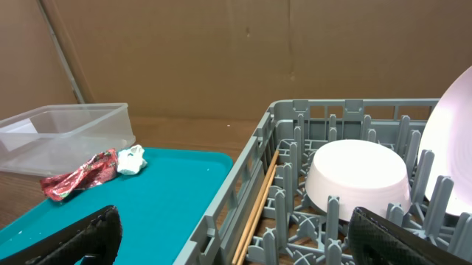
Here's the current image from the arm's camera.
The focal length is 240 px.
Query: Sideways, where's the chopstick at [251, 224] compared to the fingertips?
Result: 2.1 centimeters right
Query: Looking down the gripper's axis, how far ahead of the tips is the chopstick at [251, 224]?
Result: Roughly 14.8 centimeters
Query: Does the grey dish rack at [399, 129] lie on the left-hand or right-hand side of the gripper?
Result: Right
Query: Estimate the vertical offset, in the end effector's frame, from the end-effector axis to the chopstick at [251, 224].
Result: 15.5 centimeters down
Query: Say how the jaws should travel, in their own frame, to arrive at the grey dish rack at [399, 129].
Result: 28.4 centimeters right, then 9.6 centimeters down, then 30.6 centimeters forward
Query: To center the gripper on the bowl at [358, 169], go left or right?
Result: Right
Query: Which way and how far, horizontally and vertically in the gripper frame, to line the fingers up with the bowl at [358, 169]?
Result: 13.4 centimeters right, then 7.4 centimeters down
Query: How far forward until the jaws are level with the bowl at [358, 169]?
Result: Roughly 14.8 centimeters
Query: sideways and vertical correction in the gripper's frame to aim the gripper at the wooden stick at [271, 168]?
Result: 5.9 centimeters right, then 14.9 centimeters down
